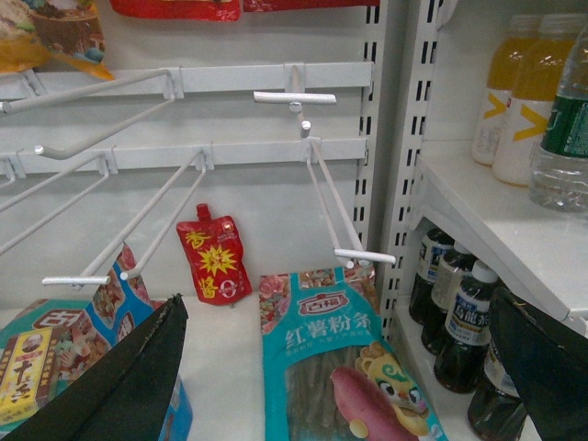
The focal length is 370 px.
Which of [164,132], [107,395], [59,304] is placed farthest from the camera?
[59,304]

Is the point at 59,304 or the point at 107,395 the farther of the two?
the point at 59,304

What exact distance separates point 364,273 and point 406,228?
4.16 inches

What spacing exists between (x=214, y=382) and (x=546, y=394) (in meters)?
0.476

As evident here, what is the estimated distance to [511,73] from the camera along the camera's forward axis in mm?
437

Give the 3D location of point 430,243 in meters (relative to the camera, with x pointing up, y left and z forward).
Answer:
(-0.019, -0.202, 0.585)

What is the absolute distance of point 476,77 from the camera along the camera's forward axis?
50.5 cm

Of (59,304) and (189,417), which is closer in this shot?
(189,417)

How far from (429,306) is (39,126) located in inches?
24.55

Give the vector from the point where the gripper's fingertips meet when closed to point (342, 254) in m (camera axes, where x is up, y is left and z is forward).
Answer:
(0.009, -0.013, 0.107)

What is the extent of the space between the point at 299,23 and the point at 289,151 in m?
0.158

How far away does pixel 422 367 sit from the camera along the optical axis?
1.895 ft

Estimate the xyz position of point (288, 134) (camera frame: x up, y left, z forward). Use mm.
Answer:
(136, 19, 521)

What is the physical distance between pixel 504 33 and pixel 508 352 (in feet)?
1.733

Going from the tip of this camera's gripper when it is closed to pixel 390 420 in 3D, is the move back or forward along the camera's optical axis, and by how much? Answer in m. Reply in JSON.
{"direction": "forward", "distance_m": 0.301}

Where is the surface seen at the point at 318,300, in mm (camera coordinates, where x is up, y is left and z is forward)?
(-109, -24, 576)

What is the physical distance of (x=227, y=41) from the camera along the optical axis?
17.68 inches

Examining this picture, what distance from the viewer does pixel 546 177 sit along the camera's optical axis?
0.390 m

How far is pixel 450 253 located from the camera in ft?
1.750

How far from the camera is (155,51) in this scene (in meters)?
0.447

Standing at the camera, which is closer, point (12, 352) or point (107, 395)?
point (107, 395)

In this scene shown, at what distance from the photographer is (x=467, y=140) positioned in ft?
1.801

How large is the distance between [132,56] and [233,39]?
12.5 cm

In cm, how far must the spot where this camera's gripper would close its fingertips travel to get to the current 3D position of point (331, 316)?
44.9

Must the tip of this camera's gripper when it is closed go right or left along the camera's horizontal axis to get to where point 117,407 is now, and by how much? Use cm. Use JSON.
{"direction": "left", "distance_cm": 4.3}

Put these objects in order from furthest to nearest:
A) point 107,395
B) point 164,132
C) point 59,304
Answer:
point 59,304
point 164,132
point 107,395

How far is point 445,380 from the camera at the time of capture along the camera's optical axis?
21.27 inches
